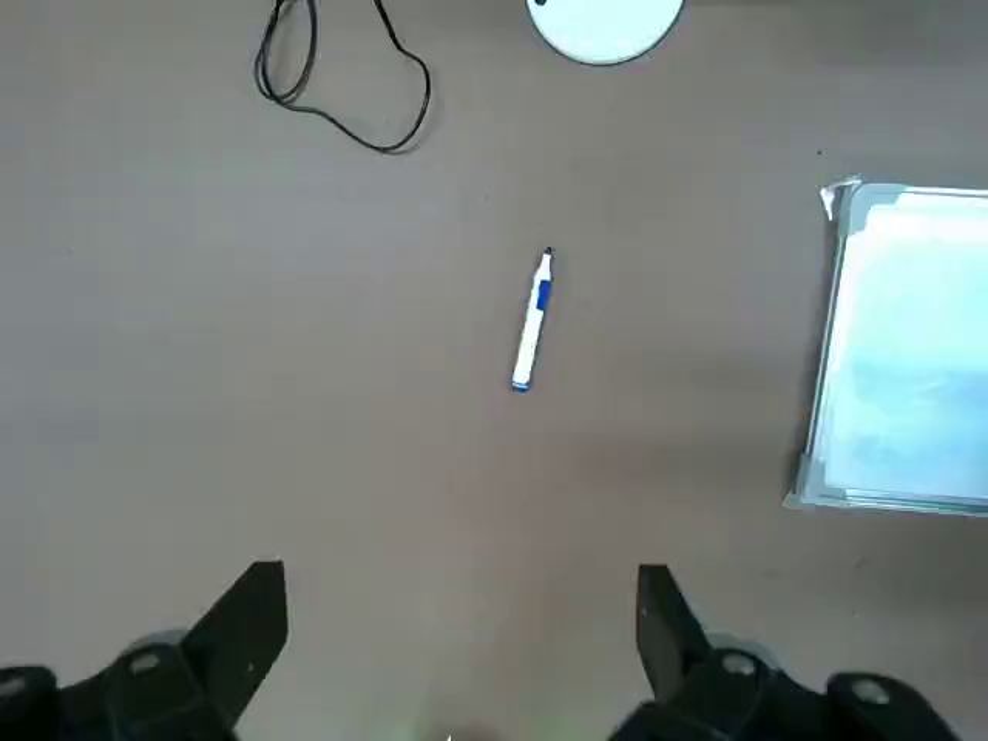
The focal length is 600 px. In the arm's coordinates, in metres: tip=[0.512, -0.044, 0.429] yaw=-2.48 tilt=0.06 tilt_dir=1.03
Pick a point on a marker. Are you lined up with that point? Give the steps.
Marker: at (544, 274)
Spot straight below the gripper: (520, 367)
Error right in the picture ≈ 0.022 m
Error up in the picture ≈ 0.087 m
Picture right, in the arm's axes = (cos(yaw), sin(yaw)) = (cos(-2.48), sin(-2.48)) = (-0.789, -0.614)
Picture up, in the arm's axes = (-sin(yaw), cos(yaw)) = (0.614, -0.789)
Move = error right · picture right + error up · picture up = 0.022 · (-0.789, -0.614) + 0.087 · (0.614, -0.789) = (0.036, -0.082) m
Target = tip + move = (0.512, -0.044) + (0.036, -0.082) = (0.548, -0.126) m
Distance to move = √(0.036² + (-0.082)²) = 0.090 m
Lined up (within 0.02 m)? 0.090 ≥ 0.02, so no
